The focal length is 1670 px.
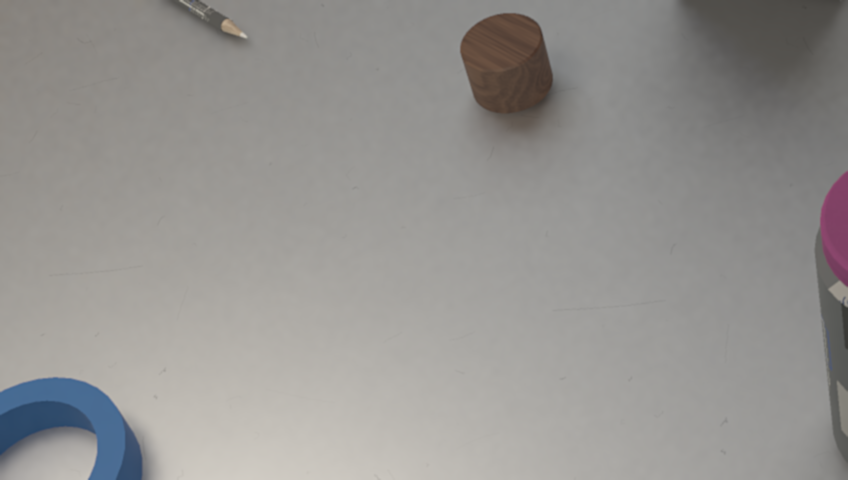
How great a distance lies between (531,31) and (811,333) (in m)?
0.24

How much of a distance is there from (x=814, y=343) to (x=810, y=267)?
0.152 ft

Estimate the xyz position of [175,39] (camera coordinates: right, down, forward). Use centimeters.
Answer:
(-15.7, -12.6, 105.3)

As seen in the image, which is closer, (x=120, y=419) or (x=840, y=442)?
(x=840, y=442)

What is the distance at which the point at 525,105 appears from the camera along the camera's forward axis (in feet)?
3.07

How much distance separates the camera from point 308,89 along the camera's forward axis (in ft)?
3.26

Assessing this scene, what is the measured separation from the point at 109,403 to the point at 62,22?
1.136ft

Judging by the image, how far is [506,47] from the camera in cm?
92.3

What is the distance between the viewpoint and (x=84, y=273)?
36.94 inches

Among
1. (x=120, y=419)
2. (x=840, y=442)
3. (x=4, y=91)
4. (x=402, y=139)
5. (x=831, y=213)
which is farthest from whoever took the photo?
(x=4, y=91)

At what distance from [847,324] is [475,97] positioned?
34.4 cm

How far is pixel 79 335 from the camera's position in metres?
0.91

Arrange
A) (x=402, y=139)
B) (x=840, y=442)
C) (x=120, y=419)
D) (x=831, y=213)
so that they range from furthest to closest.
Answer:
(x=402, y=139)
(x=120, y=419)
(x=840, y=442)
(x=831, y=213)

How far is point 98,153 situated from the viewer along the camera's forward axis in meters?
1.00

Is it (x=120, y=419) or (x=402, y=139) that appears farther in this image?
(x=402, y=139)

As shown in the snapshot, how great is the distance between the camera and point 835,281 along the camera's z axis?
648 millimetres

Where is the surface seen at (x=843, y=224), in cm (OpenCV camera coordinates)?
(16.2, -0.6, 64.3)

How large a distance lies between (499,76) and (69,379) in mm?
282

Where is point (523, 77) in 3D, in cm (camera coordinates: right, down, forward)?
(5.5, -9.0, 92.0)

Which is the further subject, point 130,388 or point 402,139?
point 402,139

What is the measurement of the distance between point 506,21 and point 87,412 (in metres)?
0.32

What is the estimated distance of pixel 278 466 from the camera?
2.691ft

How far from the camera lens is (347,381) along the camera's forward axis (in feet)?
2.77
